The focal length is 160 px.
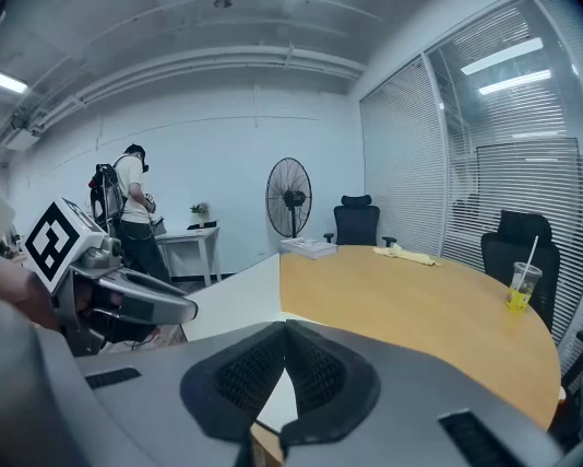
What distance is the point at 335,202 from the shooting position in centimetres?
217.7

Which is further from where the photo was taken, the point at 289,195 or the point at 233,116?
the point at 233,116

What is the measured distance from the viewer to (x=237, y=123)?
1.815 metres

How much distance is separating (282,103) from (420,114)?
165.5 centimetres

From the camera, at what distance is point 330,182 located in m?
2.128

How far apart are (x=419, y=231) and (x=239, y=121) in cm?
234.2

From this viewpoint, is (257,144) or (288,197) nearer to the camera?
(288,197)

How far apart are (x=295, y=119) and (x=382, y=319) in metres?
2.360

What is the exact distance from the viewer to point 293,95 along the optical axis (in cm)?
188.6

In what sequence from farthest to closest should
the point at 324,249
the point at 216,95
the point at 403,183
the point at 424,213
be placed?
the point at 216,95, the point at 403,183, the point at 424,213, the point at 324,249

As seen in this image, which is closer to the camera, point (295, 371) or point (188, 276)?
point (295, 371)

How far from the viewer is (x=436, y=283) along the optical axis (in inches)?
17.10

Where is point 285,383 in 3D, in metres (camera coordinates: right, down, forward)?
(-0.007, 0.206, 0.178)

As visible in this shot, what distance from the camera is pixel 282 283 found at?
0.507 metres

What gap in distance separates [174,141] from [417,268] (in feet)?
8.675

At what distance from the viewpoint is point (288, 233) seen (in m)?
1.753

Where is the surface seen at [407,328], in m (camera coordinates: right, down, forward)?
(0.246, 0.199, 0.276)

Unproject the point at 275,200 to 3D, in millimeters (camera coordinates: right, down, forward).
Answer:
(-168, -351, 1733)

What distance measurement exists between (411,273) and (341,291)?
0.310 meters

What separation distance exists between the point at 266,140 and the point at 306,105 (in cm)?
77.0

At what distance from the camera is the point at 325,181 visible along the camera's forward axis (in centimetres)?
212.1

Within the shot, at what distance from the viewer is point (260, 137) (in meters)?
1.905

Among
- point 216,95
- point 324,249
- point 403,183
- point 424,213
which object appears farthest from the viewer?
point 216,95
